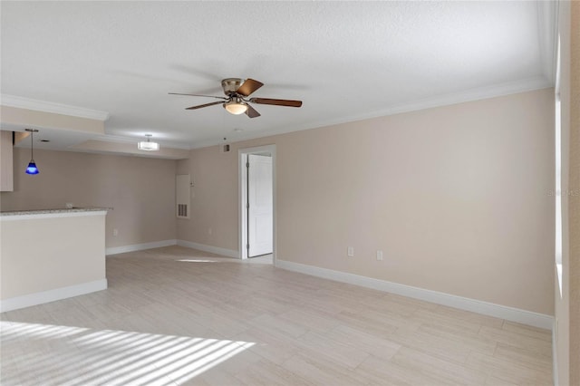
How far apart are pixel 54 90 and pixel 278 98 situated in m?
2.39

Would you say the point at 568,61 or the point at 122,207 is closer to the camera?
the point at 568,61

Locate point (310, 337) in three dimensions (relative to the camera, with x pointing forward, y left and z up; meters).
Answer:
(2.79, -0.19, -1.34)

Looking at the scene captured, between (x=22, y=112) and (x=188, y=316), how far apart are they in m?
3.09

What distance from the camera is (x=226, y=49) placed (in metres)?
2.32

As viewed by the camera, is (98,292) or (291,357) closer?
(291,357)

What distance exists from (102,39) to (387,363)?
3233 mm

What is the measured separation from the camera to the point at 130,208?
22.6 feet

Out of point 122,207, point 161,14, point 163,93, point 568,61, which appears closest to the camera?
point 568,61

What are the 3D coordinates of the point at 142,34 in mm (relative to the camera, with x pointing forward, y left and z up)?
(2102, 1027, 1103)

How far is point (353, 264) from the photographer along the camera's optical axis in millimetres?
4371

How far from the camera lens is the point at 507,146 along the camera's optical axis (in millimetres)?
3125

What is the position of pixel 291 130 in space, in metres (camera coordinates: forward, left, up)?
(5.08, -0.02, 1.05)

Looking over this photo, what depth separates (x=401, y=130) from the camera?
387 centimetres

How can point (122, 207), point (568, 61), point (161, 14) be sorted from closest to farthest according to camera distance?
point (568, 61)
point (161, 14)
point (122, 207)

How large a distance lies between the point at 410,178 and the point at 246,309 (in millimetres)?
2551

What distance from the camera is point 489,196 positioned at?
3236mm

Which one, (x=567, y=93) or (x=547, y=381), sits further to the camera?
(x=547, y=381)

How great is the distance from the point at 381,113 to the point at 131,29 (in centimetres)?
303

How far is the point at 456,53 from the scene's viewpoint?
244 cm

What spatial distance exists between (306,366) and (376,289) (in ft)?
6.74

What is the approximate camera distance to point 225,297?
385 centimetres

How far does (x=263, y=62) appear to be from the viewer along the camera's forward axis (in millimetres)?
2570
